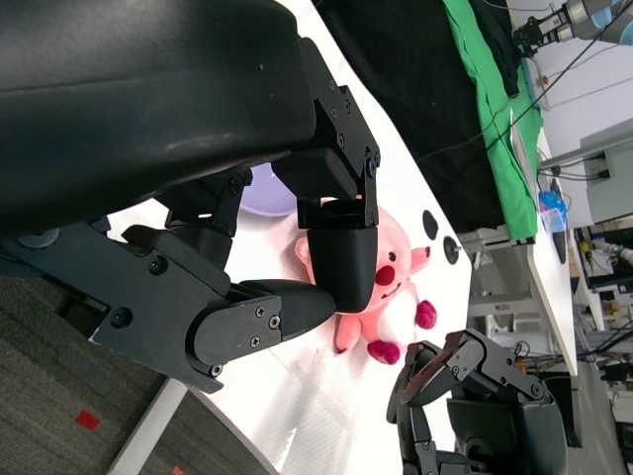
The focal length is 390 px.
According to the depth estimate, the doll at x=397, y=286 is 41.8cm from the camera.
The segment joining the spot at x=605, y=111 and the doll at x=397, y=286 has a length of 242.7cm.
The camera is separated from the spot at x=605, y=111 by 216.6cm.
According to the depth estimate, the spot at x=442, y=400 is 64.0cm from the camera.
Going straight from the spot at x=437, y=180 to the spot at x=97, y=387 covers 99.5cm.
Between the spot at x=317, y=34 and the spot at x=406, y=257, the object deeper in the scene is the spot at x=317, y=34.
